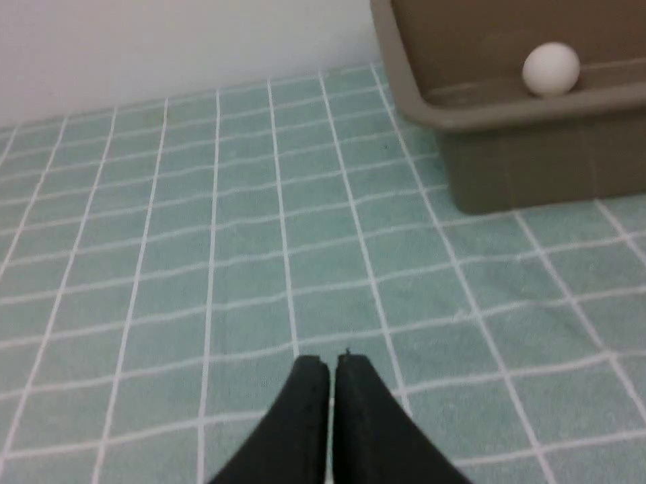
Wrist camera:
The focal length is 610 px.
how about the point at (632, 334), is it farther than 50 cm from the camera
Nope.
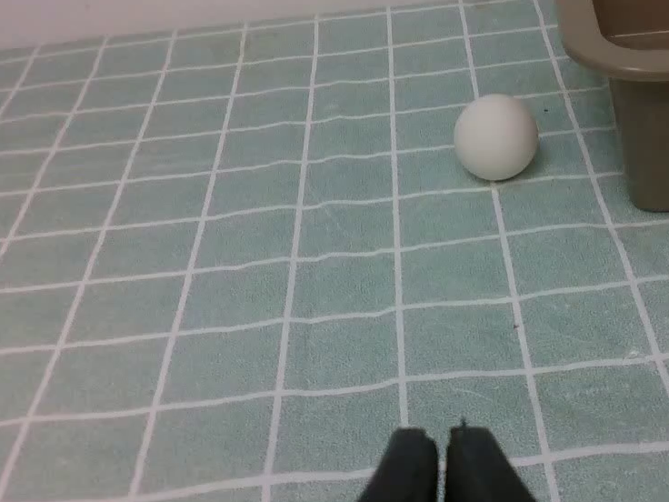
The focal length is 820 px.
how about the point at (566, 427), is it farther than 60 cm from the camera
Nope.
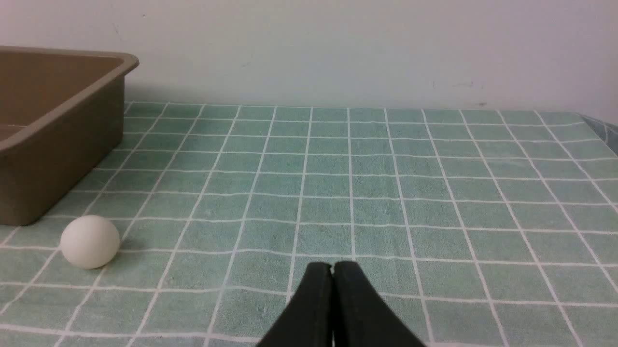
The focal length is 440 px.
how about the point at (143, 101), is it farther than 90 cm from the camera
Nope.
